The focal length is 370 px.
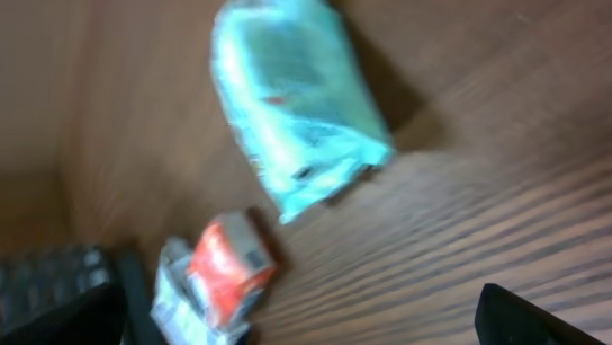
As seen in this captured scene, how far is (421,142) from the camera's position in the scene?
160mm

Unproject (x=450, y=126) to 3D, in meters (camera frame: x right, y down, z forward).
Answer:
(0.059, -0.019, 0.150)

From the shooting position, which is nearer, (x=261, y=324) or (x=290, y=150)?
(x=290, y=150)

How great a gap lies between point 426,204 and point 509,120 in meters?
0.049

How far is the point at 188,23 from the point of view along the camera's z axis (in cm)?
30.4

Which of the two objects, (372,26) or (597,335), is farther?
(372,26)

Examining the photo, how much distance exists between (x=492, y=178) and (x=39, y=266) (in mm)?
451

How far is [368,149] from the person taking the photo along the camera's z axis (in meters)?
0.159

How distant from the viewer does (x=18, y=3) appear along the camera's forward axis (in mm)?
495

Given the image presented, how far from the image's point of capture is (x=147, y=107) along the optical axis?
0.395m

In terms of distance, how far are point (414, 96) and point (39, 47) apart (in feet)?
2.117

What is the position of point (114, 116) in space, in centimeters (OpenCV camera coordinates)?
(-26.0, -7.6, 48.9)

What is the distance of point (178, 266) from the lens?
32.6 cm

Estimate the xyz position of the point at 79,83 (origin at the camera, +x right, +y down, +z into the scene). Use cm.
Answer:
(-38.4, -15.0, 60.7)

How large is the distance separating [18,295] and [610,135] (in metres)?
0.479

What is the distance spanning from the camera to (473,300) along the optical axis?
152 mm

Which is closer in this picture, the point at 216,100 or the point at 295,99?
the point at 295,99

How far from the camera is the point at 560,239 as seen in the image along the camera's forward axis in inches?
4.98

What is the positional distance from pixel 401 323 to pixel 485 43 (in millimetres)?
132

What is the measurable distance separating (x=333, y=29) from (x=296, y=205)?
0.089 metres

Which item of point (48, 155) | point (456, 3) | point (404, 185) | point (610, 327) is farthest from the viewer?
point (48, 155)

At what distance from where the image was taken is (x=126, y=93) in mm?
438

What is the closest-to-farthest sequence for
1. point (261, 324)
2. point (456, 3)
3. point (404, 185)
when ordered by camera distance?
point (456, 3) < point (404, 185) < point (261, 324)
